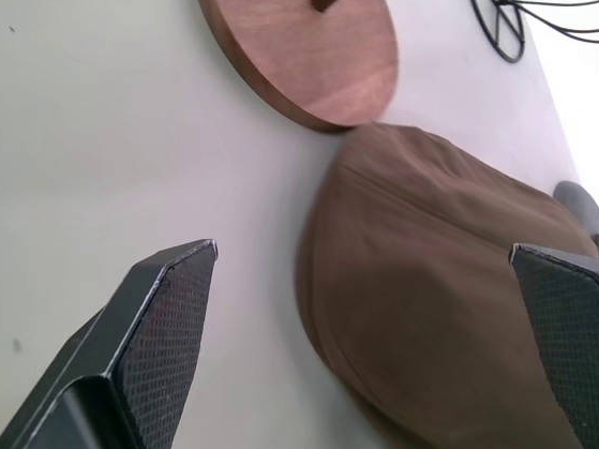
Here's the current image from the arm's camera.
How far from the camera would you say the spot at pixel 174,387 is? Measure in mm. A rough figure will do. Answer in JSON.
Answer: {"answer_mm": 75}
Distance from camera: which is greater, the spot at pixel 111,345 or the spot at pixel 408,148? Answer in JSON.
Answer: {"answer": "spot at pixel 408,148"}
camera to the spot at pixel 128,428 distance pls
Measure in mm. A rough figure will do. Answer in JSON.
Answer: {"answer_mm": 60}
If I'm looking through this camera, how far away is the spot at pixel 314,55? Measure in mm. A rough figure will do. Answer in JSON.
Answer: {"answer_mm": 240}
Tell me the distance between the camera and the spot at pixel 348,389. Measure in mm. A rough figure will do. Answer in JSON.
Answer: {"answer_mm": 202}
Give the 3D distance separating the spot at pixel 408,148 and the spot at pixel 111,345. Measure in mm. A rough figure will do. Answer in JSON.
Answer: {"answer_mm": 211}
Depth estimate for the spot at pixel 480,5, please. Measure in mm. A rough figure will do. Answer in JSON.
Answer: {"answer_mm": 463}
